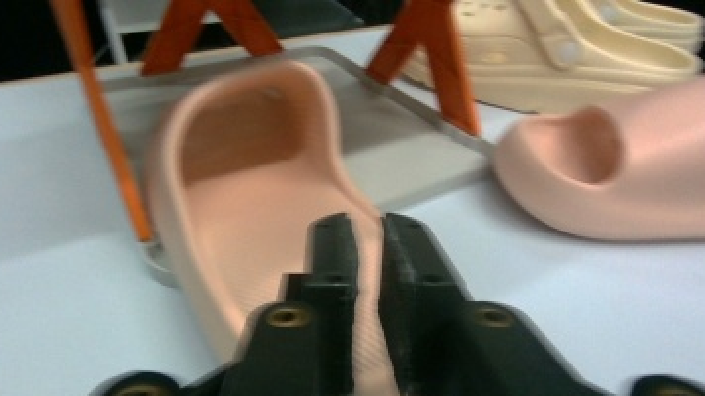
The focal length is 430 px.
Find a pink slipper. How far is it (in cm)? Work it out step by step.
Pixel: (621, 172)
Edges: (618, 101), (618, 239)
Size in pixels = 239 - 101 = 138 px
True size ≈ 8.0 cm
Distance from the camera = focal length × true size / size in pixels = 430 × 8.0 / 138 = 24.9 cm
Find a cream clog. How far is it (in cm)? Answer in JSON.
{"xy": [556, 62], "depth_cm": 34.0}
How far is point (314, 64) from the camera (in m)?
0.431
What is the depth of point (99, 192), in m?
0.272
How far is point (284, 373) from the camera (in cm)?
6.1
